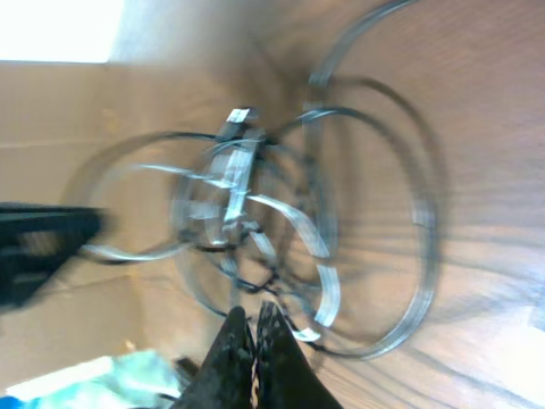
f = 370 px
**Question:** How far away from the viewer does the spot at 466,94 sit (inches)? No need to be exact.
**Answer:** 7

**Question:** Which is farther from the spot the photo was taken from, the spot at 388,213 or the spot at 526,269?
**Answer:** spot at 388,213

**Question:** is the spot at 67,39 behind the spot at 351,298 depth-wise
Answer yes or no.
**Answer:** Yes

